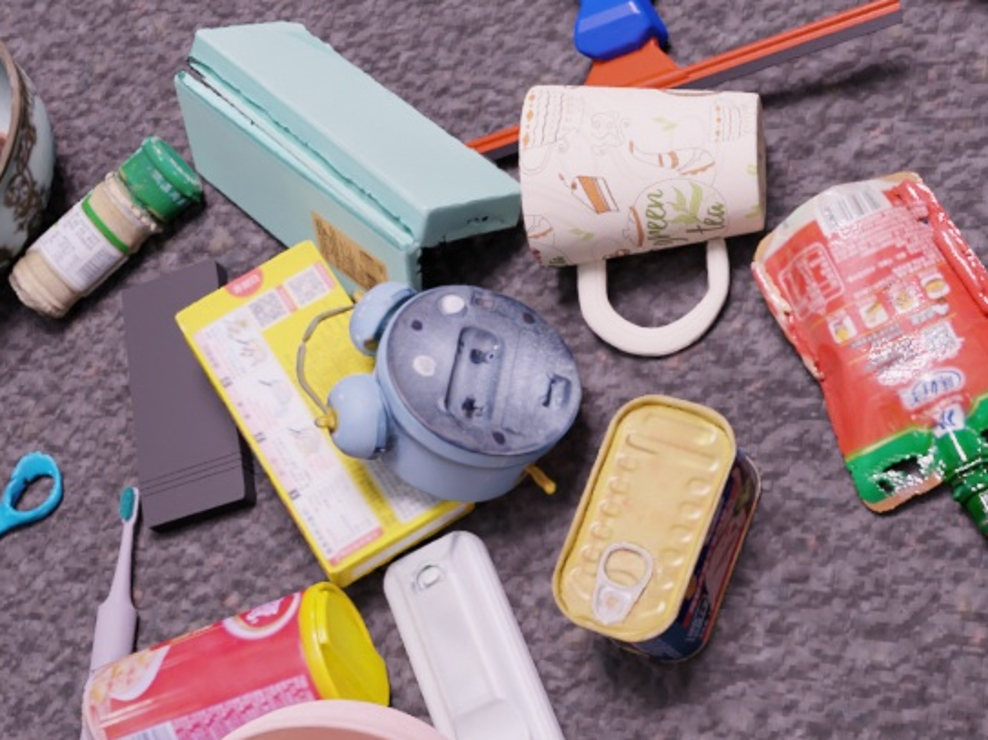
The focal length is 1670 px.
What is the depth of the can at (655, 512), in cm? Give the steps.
Endpoints: (707, 406), (618, 644)
Physical span ≈ 10.4 cm
Apparent span = √((707 - 618)² + (644 - 406)²) = 254 px
Distance = focal length × physical span / apparent span = 1670 × 10.4 / 254 = 68.4 cm
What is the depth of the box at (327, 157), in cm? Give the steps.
Endpoints: (198, 30), (484, 233)
Physical span ≈ 17.2 cm
Apparent span = √((484 - 198)² + (233 - 30)²) = 351 px
Distance = focal length × physical span / apparent span = 1670 × 17.2 / 351 = 81.8 cm
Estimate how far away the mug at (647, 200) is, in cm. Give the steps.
Endpoints: (641, 88), (641, 357)
Physical span ≈ 11.8 cm
Apparent span = 357 - 88 = 269 px
Distance = focal length × physical span / apparent span = 1670 × 11.8 / 269 = 73.3 cm
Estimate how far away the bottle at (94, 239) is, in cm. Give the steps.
Endpoints: (18, 298), (185, 160)
Physical span ≈ 11.4 cm
Apparent span = √((185 - 18)² + (298 - 160)²) = 217 px
Distance = focal length × physical span / apparent span = 1670 × 11.4 / 217 = 87.7 cm
